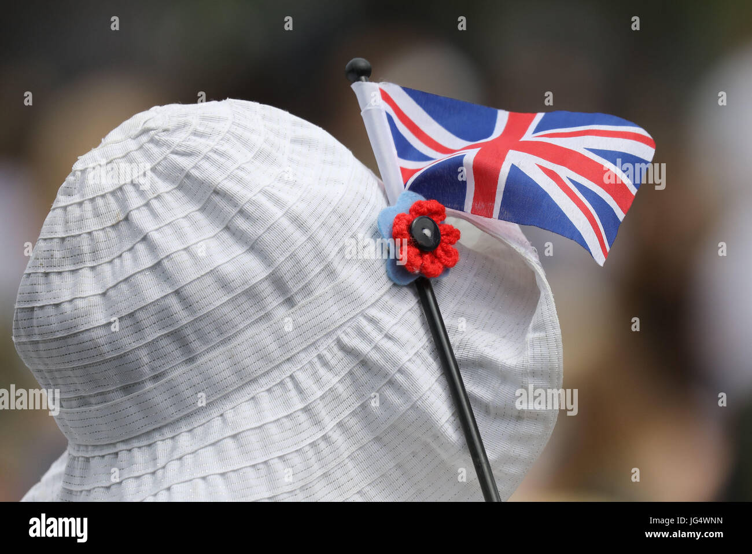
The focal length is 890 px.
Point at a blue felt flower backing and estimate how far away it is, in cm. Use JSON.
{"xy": [386, 234], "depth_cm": 44.7}
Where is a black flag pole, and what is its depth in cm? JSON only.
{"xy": [443, 347], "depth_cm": 44.5}
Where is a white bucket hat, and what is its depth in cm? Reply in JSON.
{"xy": [265, 326], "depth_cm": 43.0}
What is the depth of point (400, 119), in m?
0.507
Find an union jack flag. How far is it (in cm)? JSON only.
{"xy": [508, 161], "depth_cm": 46.7}
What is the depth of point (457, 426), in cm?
44.7
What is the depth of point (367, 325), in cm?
44.0
